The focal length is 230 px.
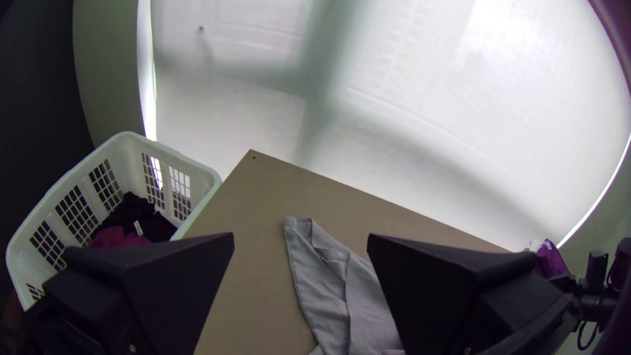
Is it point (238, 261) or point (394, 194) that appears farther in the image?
point (394, 194)

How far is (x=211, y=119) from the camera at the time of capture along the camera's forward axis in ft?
1.965

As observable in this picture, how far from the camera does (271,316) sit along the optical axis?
29.8 cm

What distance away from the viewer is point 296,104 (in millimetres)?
530

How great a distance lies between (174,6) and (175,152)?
0.393m

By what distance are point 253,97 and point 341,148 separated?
26.2 cm

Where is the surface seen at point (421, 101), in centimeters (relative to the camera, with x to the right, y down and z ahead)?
(27.9, -18.4, 44.1)

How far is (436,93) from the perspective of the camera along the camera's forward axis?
415 millimetres

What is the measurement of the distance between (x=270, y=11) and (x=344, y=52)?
186 millimetres

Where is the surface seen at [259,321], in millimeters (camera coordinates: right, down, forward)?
(-60, 208, 288)

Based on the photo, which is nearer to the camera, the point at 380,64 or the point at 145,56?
the point at 380,64

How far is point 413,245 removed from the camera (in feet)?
0.241

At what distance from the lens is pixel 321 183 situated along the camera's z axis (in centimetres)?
53.5

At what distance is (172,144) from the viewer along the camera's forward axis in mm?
698

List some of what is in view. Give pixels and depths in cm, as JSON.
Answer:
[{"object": "white plastic basket", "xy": [197, 168], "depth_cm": 49.1}]

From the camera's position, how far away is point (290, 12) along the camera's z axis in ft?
1.239

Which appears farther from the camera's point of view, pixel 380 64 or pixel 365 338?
pixel 380 64

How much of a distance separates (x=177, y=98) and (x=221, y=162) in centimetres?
24.9
